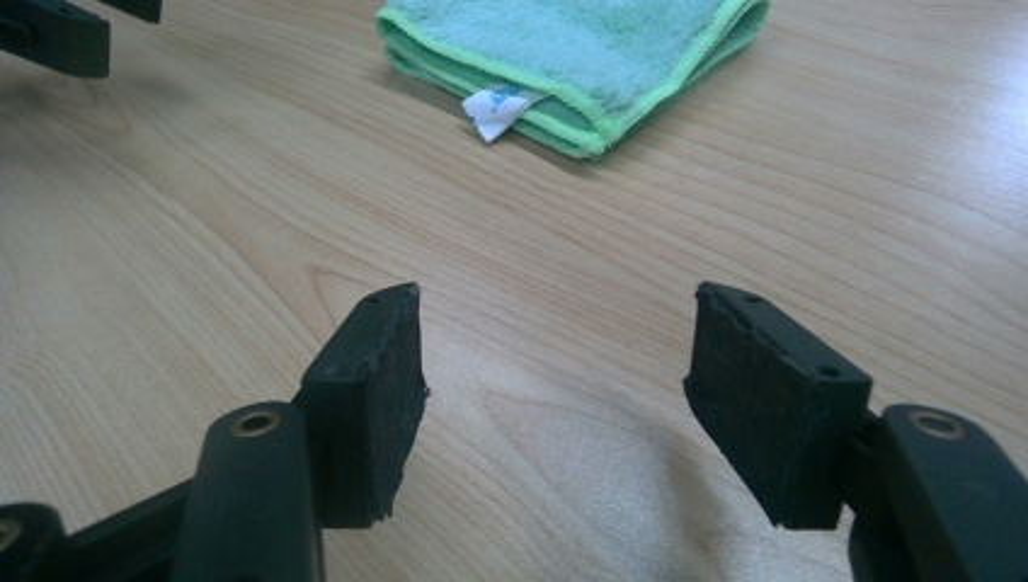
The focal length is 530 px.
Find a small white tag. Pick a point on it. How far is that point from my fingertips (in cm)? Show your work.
Where the fingertips would meet: pixel (554, 321), depth ≈ 11.2 cm
Small white tag: pixel (493, 107), depth ≈ 19.3 cm
Forward = object depth - fingertip depth = 19.3 - 11.2 = 8.1 cm
Right of the fingertips ≈ -1.6 cm
Down from the fingertips ≈ -7.3 cm
Straight-line distance = √(forward² + right² + down²) = √(8.1² + (-1.6)² + (-7.3)²) = 11.0 cm
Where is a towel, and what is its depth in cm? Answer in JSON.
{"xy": [609, 54], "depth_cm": 19.8}
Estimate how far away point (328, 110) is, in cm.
22.5
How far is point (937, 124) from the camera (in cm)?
18.2
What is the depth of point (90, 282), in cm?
17.1
